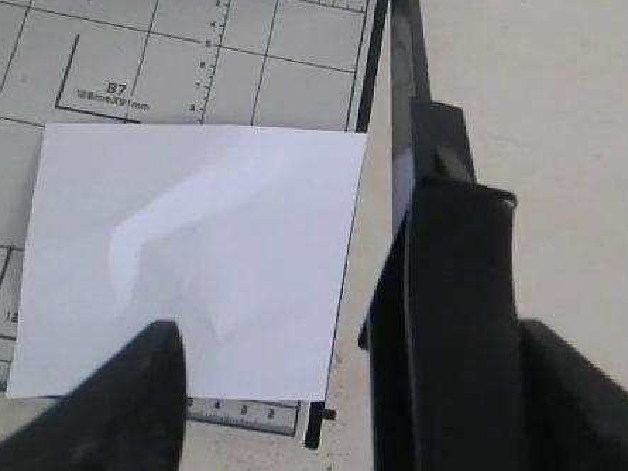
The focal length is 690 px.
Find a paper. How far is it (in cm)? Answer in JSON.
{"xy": [212, 227], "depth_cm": 27.1}
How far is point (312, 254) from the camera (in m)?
0.272
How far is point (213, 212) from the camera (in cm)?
27.2
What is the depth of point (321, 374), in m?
0.257
